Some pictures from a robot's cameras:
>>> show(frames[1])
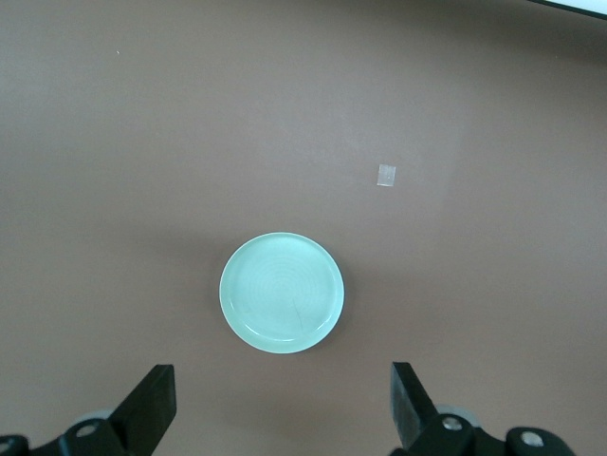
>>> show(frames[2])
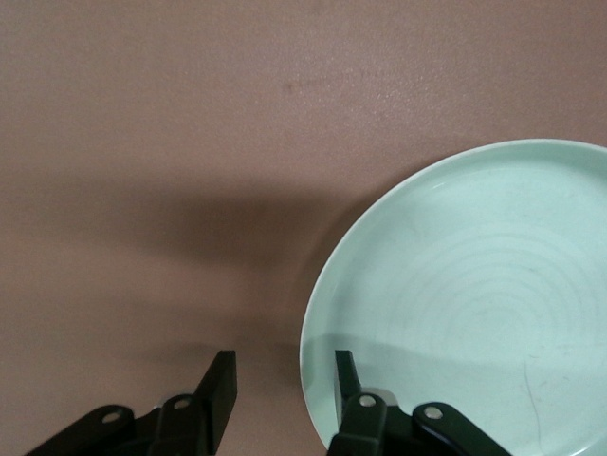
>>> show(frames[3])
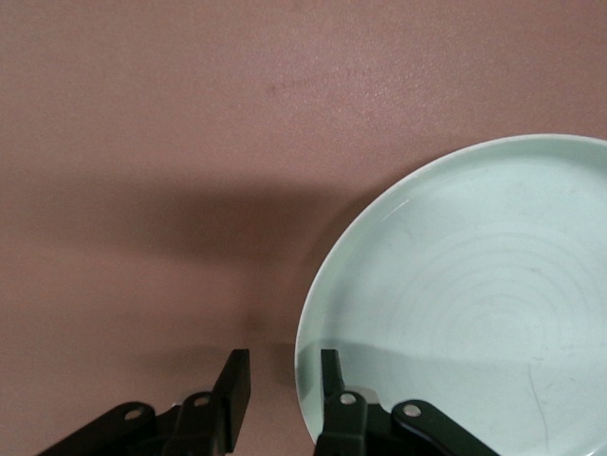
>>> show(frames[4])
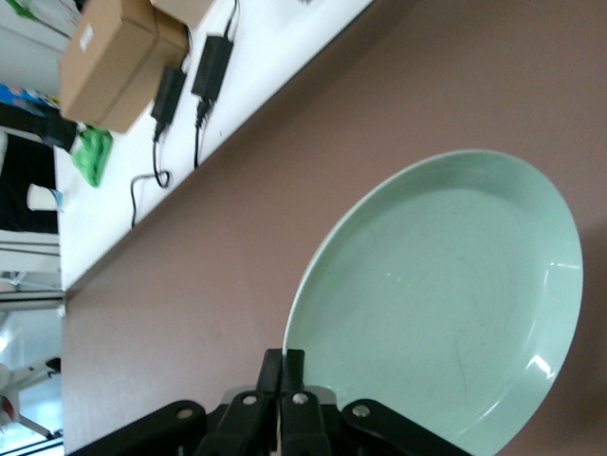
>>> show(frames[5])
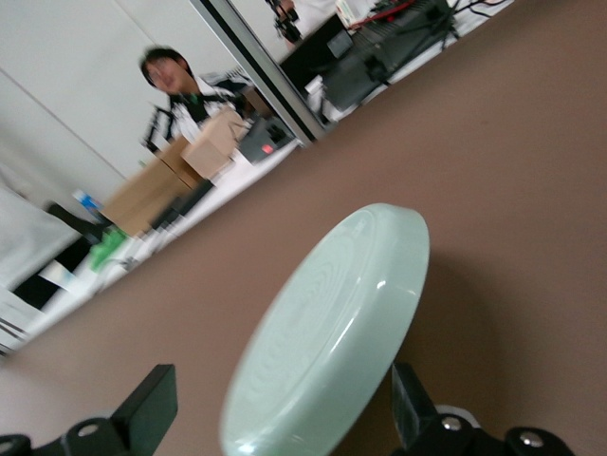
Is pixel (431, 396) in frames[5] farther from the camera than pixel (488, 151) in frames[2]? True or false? true
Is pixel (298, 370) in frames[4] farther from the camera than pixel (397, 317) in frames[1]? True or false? false
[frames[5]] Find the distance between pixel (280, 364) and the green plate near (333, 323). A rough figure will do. roughly 49 mm
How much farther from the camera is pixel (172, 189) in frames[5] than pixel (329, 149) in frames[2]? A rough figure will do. 843 mm
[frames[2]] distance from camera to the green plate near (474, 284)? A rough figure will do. roughly 166 mm
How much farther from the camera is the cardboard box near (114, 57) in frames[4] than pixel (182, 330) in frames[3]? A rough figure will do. 502 mm
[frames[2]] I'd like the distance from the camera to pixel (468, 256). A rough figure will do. roughly 163 mm
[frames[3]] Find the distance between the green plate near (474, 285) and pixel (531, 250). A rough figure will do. roughly 28 mm
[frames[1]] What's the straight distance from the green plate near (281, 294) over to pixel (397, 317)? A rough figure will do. roughly 179 mm
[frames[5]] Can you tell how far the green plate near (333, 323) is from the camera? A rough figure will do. roughly 173 mm
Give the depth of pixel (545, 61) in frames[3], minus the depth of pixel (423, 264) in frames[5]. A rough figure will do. -32 mm
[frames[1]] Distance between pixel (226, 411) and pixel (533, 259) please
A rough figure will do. roughly 530 mm
